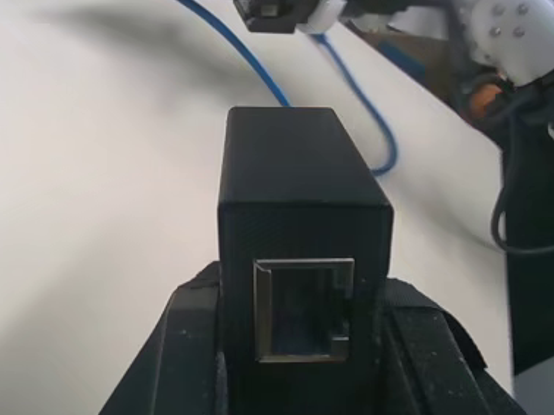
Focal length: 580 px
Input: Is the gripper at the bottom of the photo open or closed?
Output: It can't be told for sure, because a black block hides the space between its jaws.
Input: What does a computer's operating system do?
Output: It manages the computer's hardware and lets other programs run on it.
Input: Which one is closer up, the spot at (301, 264) or pixel (122, 79)? Answer in JSON.
Output: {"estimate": "spot at (301, 264)"}
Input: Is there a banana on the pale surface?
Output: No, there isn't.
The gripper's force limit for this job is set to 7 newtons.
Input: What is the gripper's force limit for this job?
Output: The force limit is 7 newtons.
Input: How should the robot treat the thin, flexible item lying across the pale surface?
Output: Gently, without pulling or kinking it.
